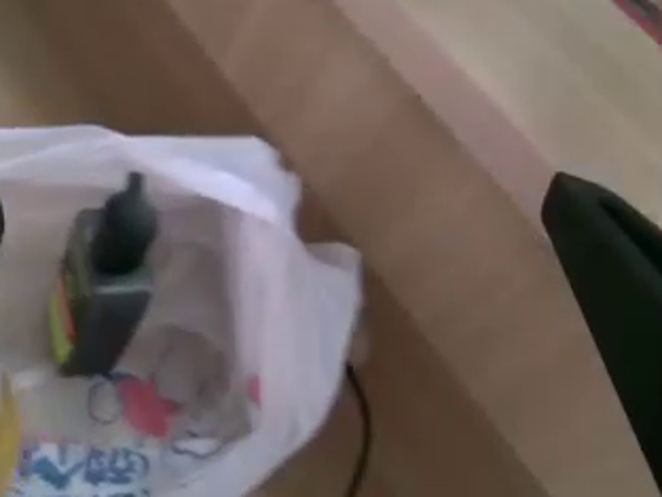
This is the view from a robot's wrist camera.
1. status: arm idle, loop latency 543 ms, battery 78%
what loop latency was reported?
543 ms
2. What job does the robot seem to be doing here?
Apparently packing or unpacking a bag.
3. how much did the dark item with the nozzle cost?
Can't tell from a photo.
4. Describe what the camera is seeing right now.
An open white plastic bag with colourful printing sits on a wood-look surface with a dark, nozzle-topped container inside, a black cable beside it and a black gripper finger at the right.
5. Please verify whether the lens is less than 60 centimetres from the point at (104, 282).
yes
